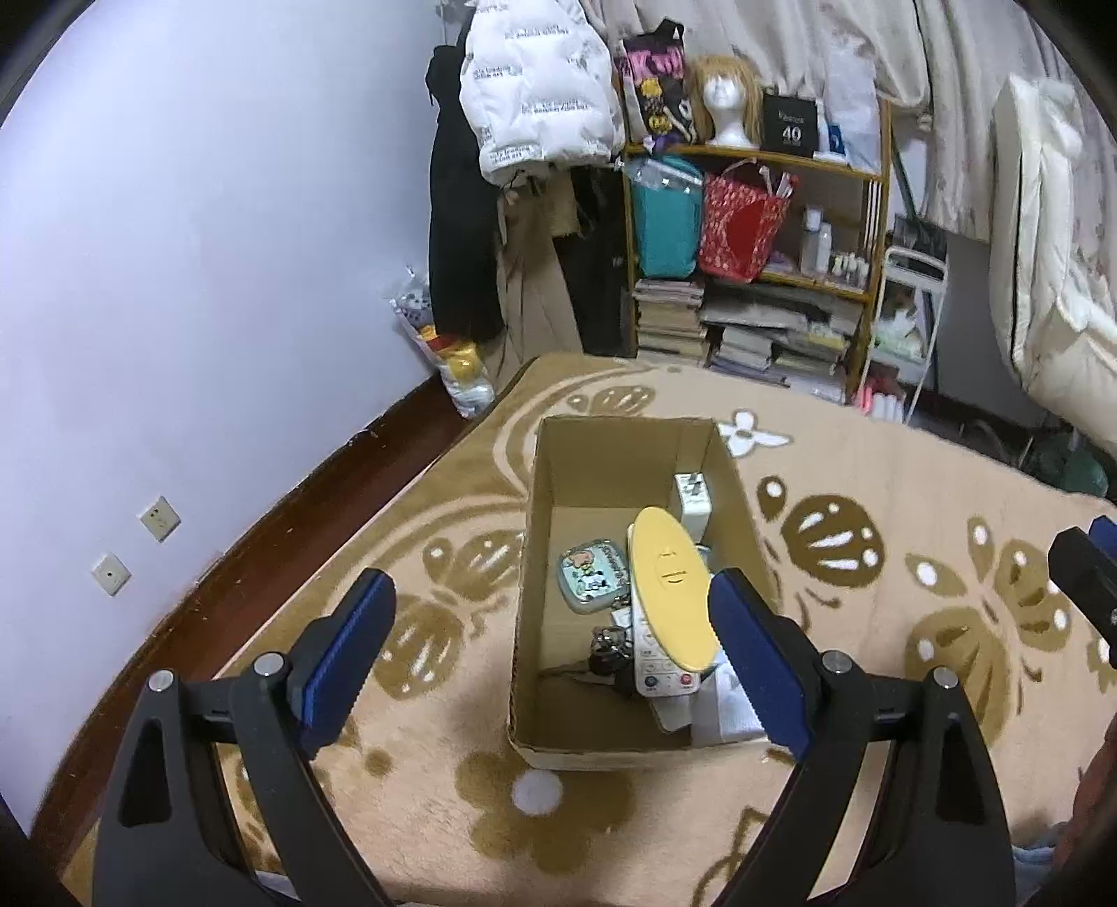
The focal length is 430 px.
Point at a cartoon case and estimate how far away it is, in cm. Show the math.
Position in the image: (591, 571)
Endpoints: (586, 543), (600, 610)
Size in pixels = √((600 - 586)² + (610 - 543)²) = 68 px
True size ≈ 5.6 cm
Distance = focal length · true size / size in pixels = 430 · 5.6 / 68 = 35.4 cm
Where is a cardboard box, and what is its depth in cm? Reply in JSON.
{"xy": [599, 467], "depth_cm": 37.8}
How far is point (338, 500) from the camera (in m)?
1.179
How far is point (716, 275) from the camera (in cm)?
107.5
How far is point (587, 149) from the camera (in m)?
0.706
